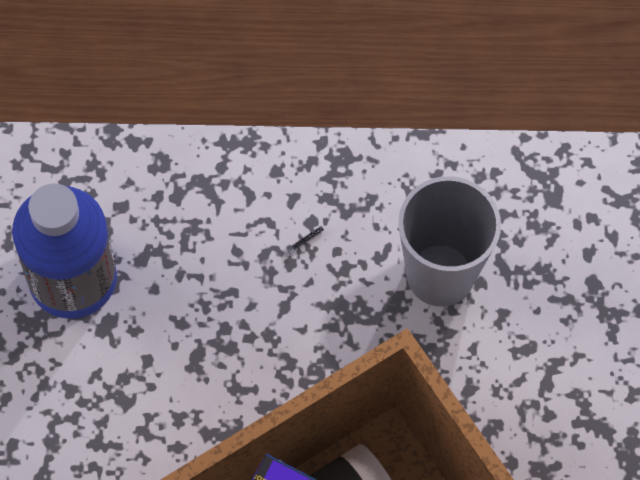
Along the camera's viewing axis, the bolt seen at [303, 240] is 1.41 meters out.
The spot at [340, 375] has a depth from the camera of 1.26 meters.
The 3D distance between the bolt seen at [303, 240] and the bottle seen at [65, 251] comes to 0.18 meters.
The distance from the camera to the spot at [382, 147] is 1.45 meters.
